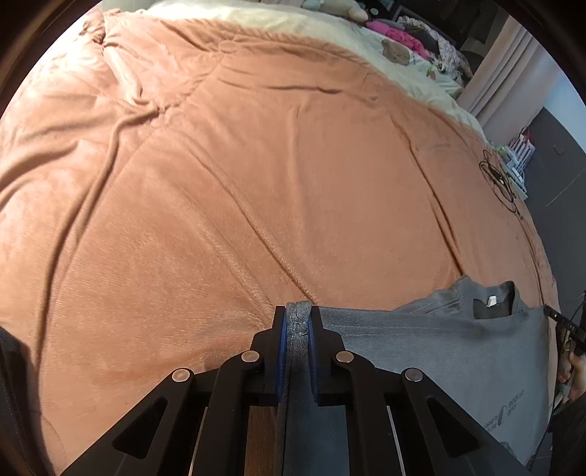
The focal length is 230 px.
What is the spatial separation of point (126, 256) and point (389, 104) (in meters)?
0.576

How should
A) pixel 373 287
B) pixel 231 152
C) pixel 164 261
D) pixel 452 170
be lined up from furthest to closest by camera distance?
1. pixel 452 170
2. pixel 231 152
3. pixel 373 287
4. pixel 164 261

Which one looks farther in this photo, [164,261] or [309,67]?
[309,67]

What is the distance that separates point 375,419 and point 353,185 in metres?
0.233

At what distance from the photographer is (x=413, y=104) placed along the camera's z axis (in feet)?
1.564

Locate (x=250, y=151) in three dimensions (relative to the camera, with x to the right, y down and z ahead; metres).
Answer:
(-0.047, -0.109, 0.222)

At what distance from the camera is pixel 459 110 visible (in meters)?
0.564

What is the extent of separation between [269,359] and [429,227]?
0.257m

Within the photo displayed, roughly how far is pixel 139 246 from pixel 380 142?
35.5cm

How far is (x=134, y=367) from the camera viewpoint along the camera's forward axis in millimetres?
102

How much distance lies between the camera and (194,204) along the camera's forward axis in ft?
0.563

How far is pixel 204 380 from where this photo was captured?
2.54 inches

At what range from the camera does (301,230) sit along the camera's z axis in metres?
0.188

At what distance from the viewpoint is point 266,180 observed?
0.206m

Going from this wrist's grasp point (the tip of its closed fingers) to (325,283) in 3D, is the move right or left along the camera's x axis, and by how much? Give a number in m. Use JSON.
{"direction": "right", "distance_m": 0.024}

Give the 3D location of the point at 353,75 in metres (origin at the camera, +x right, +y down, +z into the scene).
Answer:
(0.148, -0.444, 0.422)

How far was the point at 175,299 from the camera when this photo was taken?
0.132 m

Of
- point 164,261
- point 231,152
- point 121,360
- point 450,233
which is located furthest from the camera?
point 450,233

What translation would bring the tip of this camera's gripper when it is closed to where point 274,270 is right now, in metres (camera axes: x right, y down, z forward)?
(-0.014, -0.022, 0.034)

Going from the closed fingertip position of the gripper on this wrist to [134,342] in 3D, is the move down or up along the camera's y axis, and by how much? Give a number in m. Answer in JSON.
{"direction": "down", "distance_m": 0.022}

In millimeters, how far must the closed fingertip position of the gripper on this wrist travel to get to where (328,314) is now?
30

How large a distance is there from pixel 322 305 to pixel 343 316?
18 mm

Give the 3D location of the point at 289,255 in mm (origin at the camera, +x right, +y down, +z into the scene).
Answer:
(-4, 1, 173)

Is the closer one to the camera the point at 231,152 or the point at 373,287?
the point at 373,287

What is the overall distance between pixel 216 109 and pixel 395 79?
2.006 feet

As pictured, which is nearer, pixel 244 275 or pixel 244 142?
pixel 244 275

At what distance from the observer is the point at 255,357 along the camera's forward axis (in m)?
0.075
